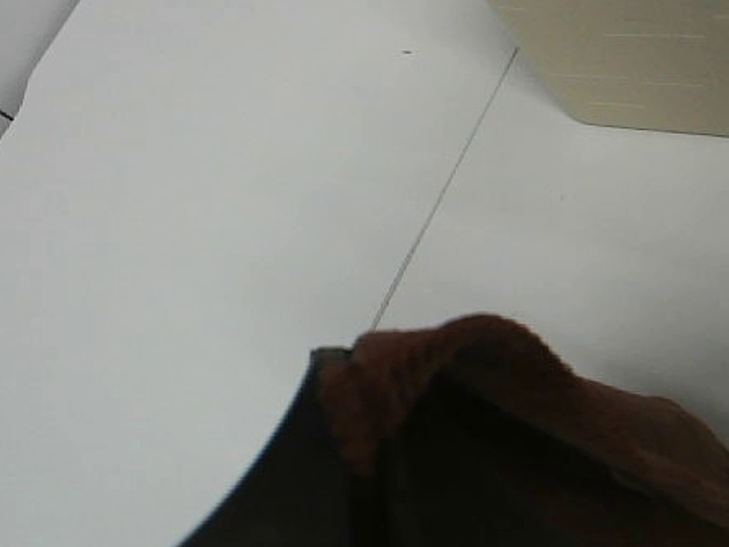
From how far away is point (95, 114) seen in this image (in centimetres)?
83.7

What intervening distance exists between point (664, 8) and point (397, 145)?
0.268 metres

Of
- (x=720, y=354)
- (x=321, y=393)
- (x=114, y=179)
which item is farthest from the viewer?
(x=114, y=179)

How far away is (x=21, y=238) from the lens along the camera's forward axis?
81.5 centimetres

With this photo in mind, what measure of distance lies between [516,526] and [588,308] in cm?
44.3

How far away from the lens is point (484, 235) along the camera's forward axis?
554 mm

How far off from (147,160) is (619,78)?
46.7cm

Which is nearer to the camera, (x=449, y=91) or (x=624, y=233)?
(x=624, y=233)

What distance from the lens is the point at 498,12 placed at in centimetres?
44.1

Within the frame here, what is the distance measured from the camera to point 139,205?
29.31 inches

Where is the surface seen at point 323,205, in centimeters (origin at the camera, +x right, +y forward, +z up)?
(-3.3, 63.5, 5.4)

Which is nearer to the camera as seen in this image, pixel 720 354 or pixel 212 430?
pixel 720 354

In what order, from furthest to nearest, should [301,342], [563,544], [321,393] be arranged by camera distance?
[301,342]
[321,393]
[563,544]

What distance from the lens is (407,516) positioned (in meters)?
0.077

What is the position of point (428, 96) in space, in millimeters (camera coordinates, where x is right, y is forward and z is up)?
(51, 625, 139)

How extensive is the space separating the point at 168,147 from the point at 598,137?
1.341 feet

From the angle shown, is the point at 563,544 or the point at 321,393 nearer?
the point at 563,544

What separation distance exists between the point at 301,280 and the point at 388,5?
258 mm

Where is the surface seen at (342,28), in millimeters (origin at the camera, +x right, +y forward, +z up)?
(-20, 702, 219)

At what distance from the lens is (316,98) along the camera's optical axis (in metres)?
0.684

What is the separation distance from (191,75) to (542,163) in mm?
393

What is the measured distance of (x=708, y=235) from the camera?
18.95 inches

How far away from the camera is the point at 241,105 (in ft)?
2.395
